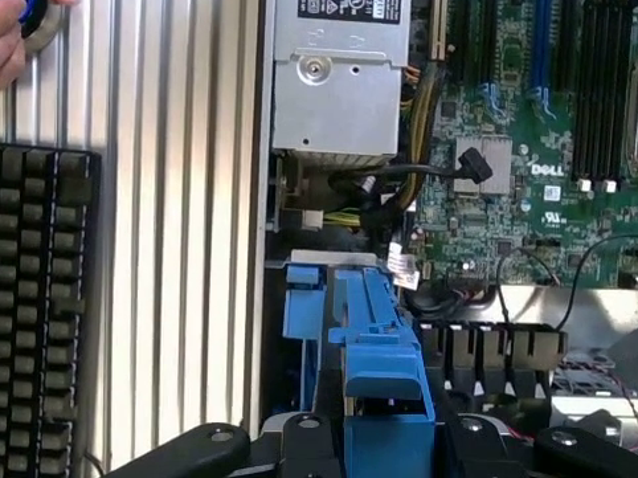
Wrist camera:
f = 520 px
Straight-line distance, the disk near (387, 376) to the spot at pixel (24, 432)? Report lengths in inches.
15.6 in
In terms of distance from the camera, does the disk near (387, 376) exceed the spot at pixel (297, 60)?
no
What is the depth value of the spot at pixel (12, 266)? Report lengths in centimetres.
40.3 cm
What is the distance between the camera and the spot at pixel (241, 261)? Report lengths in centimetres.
43.8 cm
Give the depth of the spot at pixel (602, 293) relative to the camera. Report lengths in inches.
16.8 in
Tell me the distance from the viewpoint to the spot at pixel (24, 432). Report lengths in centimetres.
40.7 cm
